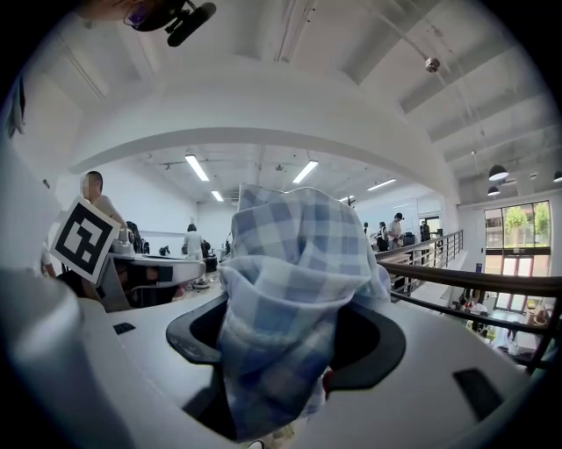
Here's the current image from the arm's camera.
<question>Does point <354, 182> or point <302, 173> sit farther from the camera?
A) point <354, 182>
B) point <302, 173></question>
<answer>A) point <354, 182></answer>
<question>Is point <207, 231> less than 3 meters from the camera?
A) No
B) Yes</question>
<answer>A) No</answer>
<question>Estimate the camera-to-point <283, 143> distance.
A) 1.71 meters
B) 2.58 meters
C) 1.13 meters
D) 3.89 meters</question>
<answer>C) 1.13 meters</answer>
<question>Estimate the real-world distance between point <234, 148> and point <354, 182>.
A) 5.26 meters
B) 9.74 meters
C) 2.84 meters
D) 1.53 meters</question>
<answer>A) 5.26 meters</answer>
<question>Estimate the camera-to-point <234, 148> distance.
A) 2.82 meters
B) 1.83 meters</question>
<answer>A) 2.82 meters</answer>
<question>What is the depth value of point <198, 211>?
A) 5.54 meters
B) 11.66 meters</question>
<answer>A) 5.54 meters</answer>
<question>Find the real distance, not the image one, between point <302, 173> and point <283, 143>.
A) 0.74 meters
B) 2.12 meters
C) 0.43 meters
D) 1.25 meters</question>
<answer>B) 2.12 meters</answer>
